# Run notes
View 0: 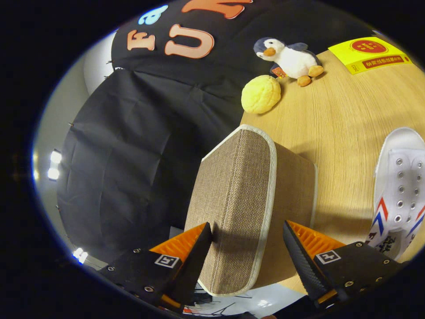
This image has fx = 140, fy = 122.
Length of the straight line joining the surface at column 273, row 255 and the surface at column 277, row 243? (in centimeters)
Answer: About 2.1 cm.
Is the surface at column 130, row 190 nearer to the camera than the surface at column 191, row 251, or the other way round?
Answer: The surface at column 191, row 251.
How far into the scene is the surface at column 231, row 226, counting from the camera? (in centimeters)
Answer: About 13.6 cm.
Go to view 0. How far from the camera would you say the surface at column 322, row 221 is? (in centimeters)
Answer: About 17.2 cm.
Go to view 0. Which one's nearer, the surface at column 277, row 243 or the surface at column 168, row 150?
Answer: The surface at column 277, row 243.
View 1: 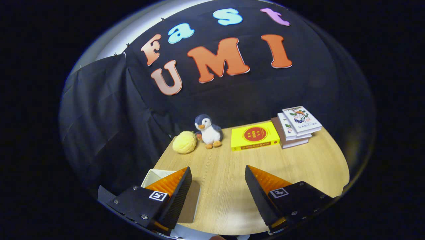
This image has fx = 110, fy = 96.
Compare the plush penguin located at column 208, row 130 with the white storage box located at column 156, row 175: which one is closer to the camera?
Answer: The white storage box.
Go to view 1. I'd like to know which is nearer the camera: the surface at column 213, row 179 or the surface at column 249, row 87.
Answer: The surface at column 213, row 179.
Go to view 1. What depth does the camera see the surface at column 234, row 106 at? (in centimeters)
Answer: About 79.2 cm.
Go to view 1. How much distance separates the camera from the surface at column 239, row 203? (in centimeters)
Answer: About 30.5 cm.
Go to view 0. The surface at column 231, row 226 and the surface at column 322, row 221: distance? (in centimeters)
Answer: About 17.2 cm.
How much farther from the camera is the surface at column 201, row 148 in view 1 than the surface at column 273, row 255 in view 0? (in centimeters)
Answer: 55.5 cm.
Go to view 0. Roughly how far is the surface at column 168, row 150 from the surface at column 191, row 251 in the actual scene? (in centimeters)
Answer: About 98.3 cm.
